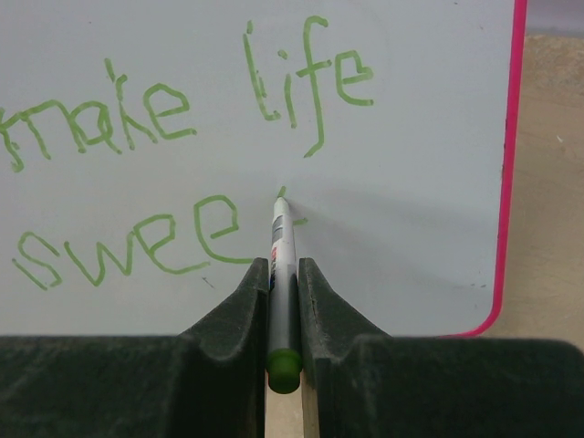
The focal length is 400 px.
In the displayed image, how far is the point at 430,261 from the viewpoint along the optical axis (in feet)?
0.77

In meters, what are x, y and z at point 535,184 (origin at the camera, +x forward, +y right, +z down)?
(0.341, 0.210, -0.029)

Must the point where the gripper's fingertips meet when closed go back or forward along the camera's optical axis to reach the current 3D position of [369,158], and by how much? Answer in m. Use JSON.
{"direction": "forward", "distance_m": 0.062}

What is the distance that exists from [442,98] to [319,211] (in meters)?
0.09

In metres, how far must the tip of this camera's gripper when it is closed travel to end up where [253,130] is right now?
0.09

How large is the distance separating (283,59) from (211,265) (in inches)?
4.82

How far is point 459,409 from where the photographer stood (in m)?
0.03

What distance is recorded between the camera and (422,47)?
19.0 cm

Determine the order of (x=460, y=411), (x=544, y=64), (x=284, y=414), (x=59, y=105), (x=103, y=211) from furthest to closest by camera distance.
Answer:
(x=544, y=64), (x=284, y=414), (x=103, y=211), (x=59, y=105), (x=460, y=411)

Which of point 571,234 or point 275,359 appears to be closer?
point 275,359

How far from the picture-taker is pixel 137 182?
21.8cm

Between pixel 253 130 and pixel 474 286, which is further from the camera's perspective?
pixel 474 286

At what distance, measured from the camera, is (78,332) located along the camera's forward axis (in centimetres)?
25.9

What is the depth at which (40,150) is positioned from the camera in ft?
0.69

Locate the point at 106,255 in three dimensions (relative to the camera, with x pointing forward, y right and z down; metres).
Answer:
(0.236, -0.111, 0.022)

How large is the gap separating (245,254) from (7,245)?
0.14 meters

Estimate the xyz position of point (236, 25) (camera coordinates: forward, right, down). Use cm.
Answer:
(18.8, -2.6, -9.1)

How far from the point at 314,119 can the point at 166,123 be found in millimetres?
76

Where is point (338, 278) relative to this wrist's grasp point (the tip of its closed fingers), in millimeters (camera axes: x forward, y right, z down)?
(92, 30, 19)

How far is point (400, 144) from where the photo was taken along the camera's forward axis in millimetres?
208

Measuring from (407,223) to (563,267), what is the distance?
16.6 centimetres

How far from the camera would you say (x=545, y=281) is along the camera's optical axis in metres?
0.30

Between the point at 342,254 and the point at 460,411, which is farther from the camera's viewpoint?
the point at 342,254

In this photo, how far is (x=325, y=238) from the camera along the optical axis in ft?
0.76

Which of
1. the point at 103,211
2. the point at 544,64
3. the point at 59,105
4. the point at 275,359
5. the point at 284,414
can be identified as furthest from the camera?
the point at 544,64

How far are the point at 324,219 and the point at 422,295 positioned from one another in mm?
81

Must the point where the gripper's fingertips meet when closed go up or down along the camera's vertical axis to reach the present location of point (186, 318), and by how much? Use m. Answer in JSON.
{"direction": "down", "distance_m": 0.046}
